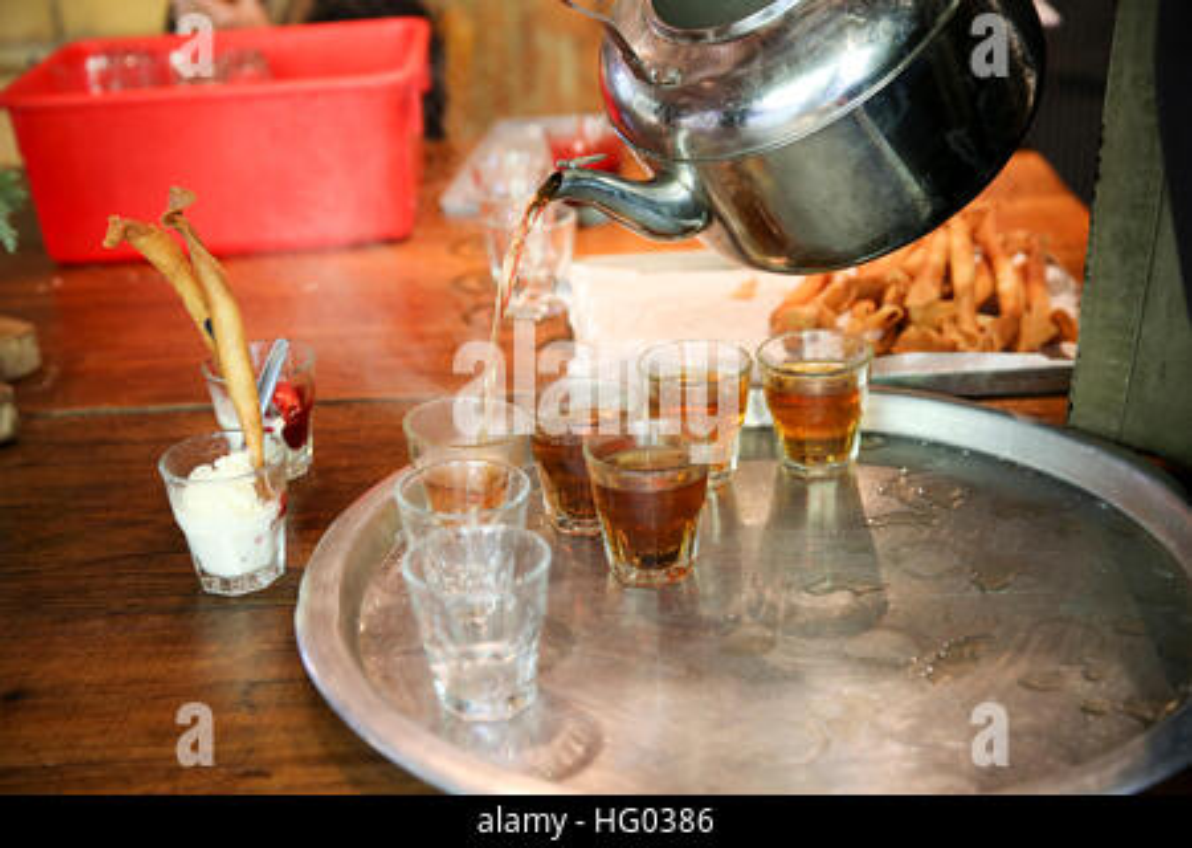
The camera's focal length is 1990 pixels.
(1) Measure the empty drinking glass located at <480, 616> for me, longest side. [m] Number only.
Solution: 0.088
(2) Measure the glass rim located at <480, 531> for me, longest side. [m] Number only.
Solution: 0.069
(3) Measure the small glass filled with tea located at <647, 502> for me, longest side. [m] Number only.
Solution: 0.082
